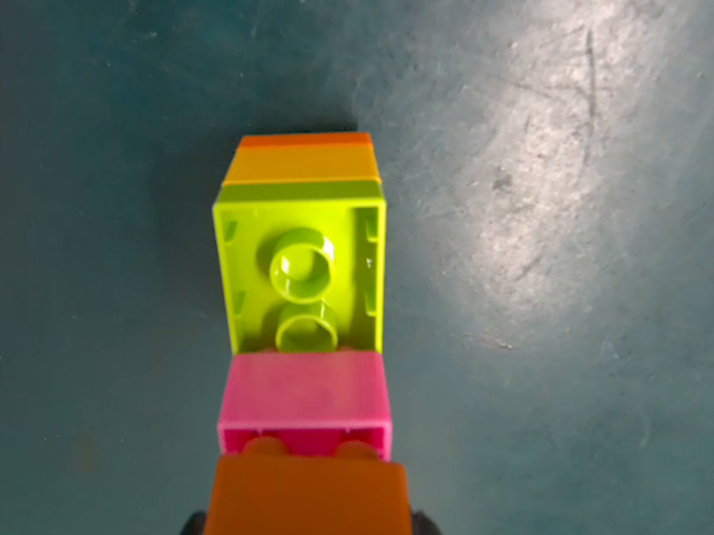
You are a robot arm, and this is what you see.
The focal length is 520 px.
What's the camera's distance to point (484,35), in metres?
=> 0.120 m
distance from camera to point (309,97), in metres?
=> 0.124 m
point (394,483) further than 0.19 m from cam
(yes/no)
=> no
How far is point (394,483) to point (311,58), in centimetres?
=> 8.8 cm
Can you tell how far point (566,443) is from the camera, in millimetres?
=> 188 mm
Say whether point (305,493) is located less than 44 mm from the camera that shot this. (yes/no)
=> no
